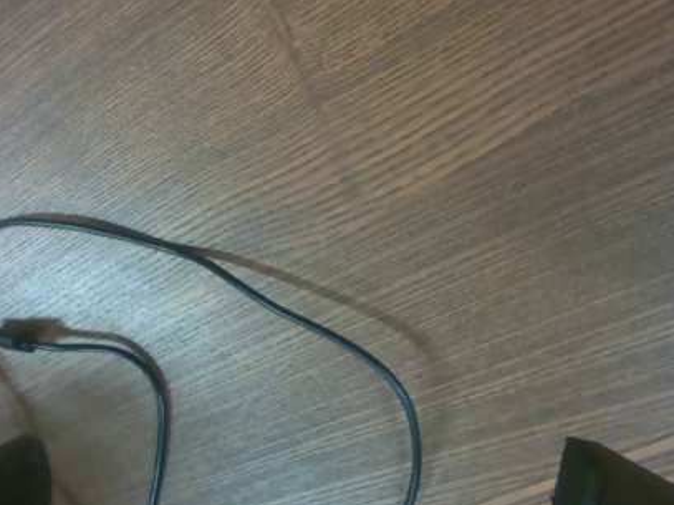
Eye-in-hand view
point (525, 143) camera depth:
191 mm.
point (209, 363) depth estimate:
225 mm.
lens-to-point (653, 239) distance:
187 mm.
